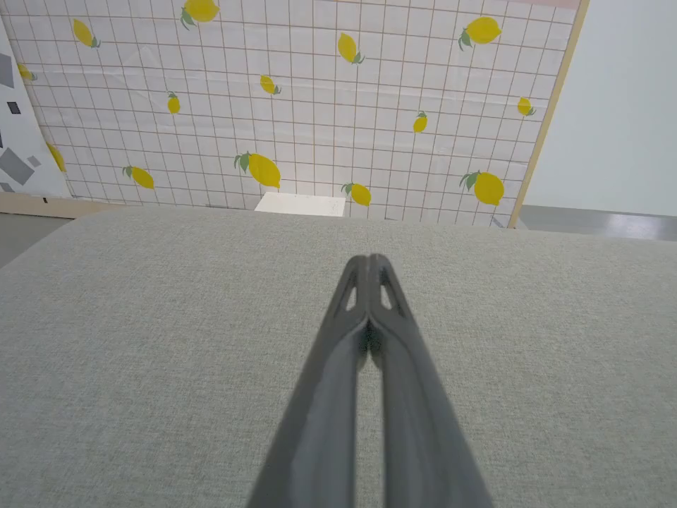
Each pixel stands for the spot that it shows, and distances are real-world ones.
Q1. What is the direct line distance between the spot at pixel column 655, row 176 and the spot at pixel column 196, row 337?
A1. Approximately 1365 mm

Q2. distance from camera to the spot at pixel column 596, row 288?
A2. Approximately 305 mm

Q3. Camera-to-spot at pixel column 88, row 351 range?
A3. Approximately 243 mm

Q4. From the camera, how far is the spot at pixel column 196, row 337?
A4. Approximately 250 mm

